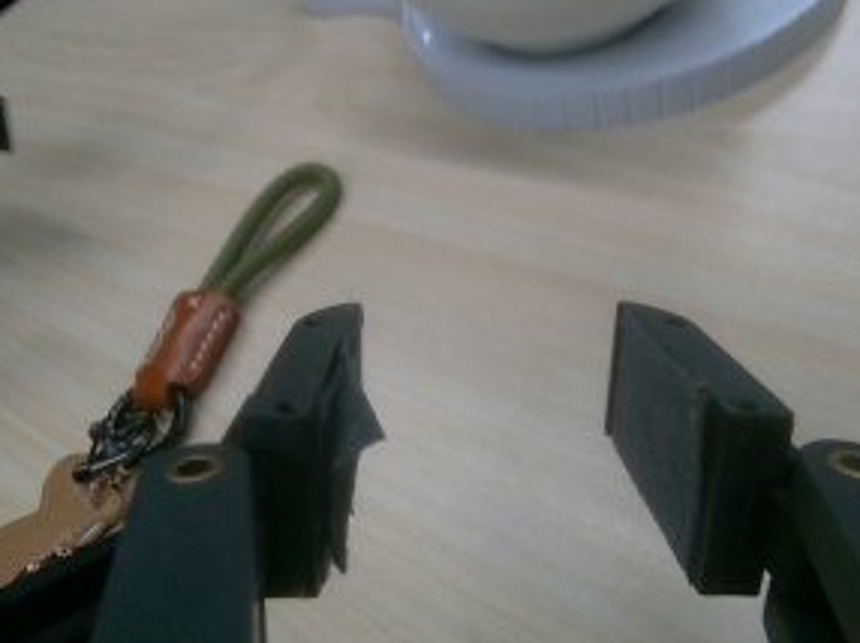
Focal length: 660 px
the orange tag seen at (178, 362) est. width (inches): 0.8
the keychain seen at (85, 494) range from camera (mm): 186
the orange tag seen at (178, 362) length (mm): 42
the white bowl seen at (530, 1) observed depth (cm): 19.0
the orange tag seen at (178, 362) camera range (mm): 203
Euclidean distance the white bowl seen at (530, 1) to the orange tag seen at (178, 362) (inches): 6.0
